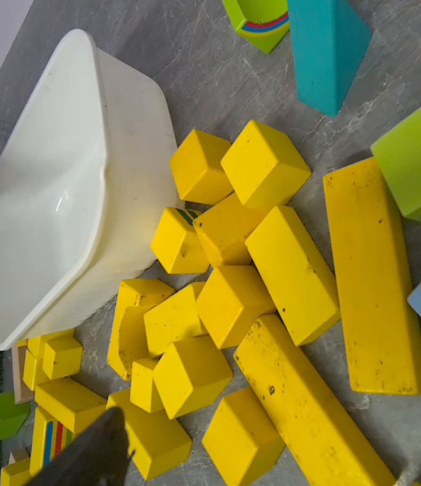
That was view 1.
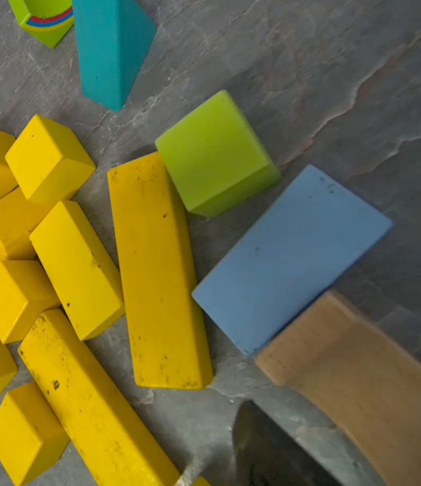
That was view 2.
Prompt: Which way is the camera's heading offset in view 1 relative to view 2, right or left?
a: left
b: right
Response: a

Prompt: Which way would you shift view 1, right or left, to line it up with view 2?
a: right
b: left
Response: b

